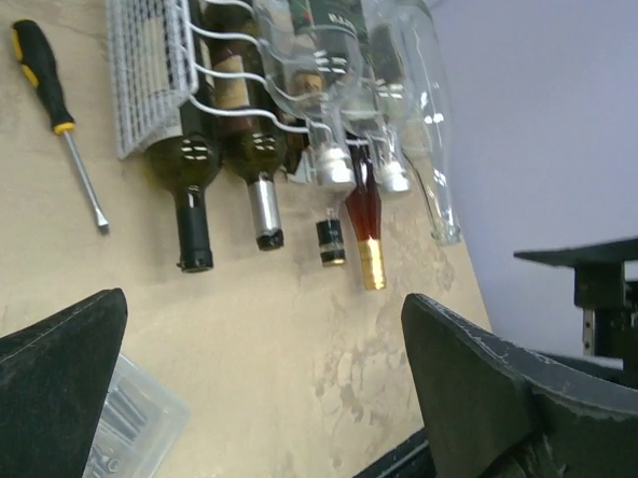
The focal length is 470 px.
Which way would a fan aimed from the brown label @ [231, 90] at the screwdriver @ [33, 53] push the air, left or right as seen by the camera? left
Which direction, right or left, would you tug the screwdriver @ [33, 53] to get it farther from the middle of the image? left
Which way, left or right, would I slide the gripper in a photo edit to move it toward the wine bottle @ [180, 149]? left
